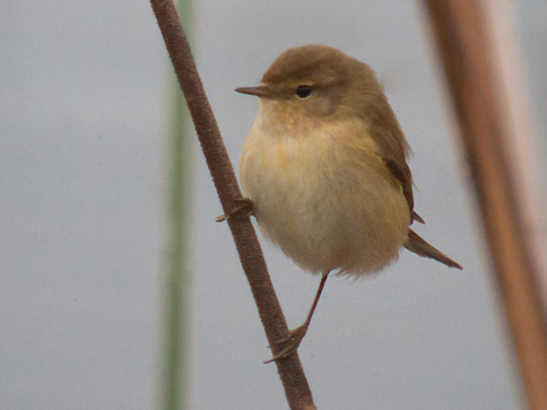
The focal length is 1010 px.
Tell me the distance between the camera and the bird at column 329, row 171. Measure in inches.
=> 10.8 in
Camera-to-point at column 374, row 110 range (inches)?
=> 11.5 in
What's the camera's distance to the point at column 304, row 150 (inches)?
=> 10.9 in
